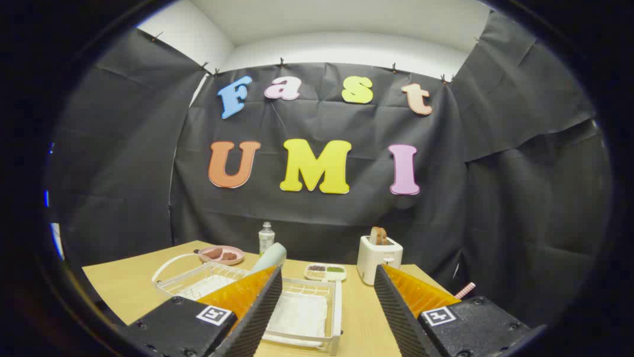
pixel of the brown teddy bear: Can't see any brown teddy bear.
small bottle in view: Yes.
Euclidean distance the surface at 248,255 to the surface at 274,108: 89.3 cm.
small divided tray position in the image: 325,272
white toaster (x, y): 379,259
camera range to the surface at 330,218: 87.3 cm.
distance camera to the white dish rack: 31.7 cm.
